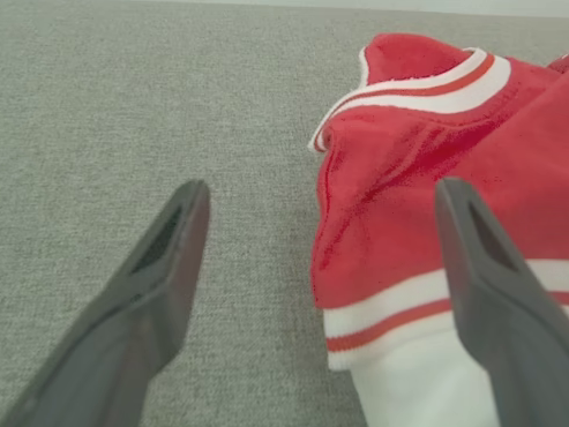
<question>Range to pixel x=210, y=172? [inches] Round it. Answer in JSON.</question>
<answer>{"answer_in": 9}</answer>
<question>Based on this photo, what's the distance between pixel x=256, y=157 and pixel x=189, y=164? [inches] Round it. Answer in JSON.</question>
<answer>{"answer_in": 1}</answer>
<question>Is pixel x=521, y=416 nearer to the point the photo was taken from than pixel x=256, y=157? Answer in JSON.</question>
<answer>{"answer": true}</answer>
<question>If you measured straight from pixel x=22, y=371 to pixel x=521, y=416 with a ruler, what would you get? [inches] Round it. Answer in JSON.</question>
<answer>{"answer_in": 6}</answer>
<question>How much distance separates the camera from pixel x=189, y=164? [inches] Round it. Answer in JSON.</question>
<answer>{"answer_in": 9}</answer>
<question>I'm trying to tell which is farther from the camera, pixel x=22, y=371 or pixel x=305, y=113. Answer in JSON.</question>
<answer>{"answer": "pixel x=305, y=113"}</answer>
